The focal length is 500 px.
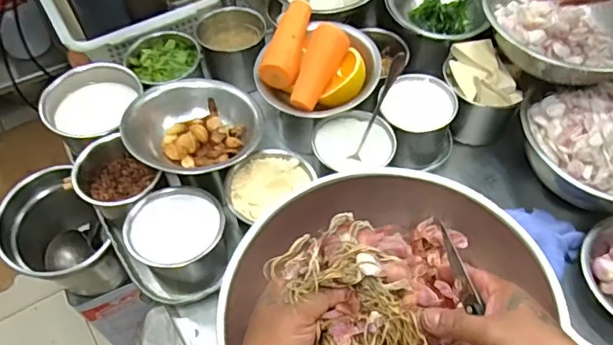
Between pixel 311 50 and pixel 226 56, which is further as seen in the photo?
pixel 226 56

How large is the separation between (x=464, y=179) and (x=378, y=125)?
0.151 metres

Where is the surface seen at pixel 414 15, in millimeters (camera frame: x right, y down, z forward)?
(160, -227, 755)

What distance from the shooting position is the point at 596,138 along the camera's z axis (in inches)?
22.45

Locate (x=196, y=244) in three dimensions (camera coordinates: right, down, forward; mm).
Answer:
(-120, 81, 559)

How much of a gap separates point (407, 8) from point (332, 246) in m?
0.470

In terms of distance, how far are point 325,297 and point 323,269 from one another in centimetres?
2.2

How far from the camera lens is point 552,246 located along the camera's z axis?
0.547m

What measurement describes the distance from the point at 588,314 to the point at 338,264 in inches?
13.71

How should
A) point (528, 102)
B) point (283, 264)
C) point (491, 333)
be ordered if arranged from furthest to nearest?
point (528, 102), point (283, 264), point (491, 333)

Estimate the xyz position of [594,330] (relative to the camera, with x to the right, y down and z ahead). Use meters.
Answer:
(0.325, 0.178, 0.538)

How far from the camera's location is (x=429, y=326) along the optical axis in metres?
0.386

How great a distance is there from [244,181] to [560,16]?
47.3cm

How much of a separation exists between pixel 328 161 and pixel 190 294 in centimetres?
23.0

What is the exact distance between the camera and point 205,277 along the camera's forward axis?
575 mm

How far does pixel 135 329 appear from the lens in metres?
1.205

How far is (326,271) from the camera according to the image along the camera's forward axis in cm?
38.9

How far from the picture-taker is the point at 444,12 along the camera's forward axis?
2.477ft

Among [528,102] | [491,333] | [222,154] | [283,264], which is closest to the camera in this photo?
[491,333]

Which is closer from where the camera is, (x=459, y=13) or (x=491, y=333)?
(x=491, y=333)

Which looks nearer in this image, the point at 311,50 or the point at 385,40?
the point at 311,50

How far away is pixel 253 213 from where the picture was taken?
0.557 m

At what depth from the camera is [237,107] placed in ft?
1.985
